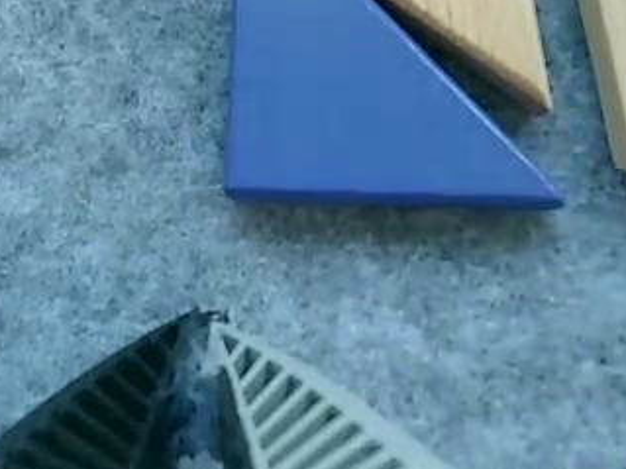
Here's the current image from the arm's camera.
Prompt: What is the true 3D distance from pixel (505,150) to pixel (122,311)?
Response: 5.9 cm

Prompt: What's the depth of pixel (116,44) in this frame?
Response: 13.0 cm

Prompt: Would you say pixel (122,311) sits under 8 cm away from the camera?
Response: No

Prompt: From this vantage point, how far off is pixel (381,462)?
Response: 9.3 cm

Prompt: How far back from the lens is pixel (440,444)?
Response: 13.0 cm

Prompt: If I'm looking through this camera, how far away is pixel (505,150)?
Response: 12.0 cm

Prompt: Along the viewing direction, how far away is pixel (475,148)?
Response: 12.0 cm

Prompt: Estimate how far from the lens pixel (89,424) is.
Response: 10.1 cm

